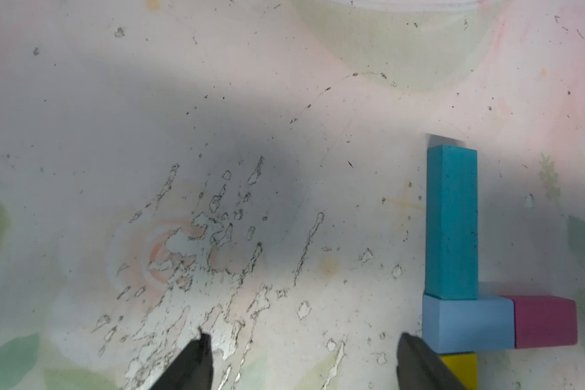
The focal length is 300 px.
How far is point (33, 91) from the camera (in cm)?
14.2
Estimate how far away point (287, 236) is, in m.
0.170
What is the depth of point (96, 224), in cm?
14.3
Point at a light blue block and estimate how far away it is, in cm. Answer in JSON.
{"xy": [463, 325], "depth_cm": 18.0}
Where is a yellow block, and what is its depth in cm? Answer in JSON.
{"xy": [460, 363], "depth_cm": 17.9}
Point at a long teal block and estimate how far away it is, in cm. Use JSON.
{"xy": [451, 168], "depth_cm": 19.2}
